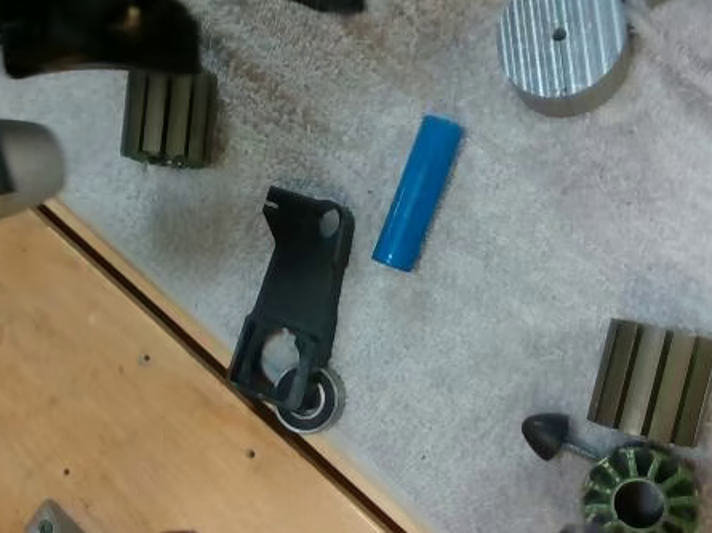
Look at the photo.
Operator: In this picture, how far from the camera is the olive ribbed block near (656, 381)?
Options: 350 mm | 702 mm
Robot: 350 mm
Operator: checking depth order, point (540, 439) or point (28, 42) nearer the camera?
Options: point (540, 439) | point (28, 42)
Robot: point (28, 42)
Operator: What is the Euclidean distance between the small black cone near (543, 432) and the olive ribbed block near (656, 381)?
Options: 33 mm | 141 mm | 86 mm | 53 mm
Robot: 53 mm
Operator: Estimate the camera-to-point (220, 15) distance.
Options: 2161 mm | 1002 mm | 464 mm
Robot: 464 mm
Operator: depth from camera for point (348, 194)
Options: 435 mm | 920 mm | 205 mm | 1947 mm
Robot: 435 mm
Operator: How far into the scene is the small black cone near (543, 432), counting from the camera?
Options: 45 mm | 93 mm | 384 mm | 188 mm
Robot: 384 mm
